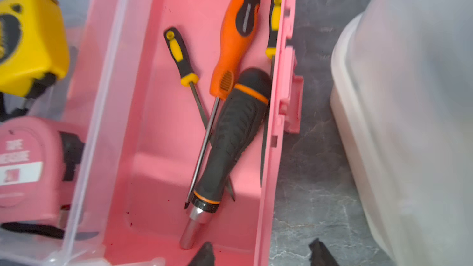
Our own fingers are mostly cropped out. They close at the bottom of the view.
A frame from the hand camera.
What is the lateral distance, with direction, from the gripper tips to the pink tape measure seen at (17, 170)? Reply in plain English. The horizontal offset in the image from the tool tip to the pink tape measure seen at (17, 170) is 0.132 meters to the left.
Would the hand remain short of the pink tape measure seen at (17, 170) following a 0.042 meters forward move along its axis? No.
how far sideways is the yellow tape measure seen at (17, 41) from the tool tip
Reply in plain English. The lateral shift required before the jaws line up with the yellow tape measure seen at (17, 41) is 0.147 meters to the left.
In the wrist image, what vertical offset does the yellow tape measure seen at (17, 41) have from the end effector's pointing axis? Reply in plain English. From the hand camera's perspective, the yellow tape measure seen at (17, 41) is offset from the gripper centerline by 0.078 meters up.
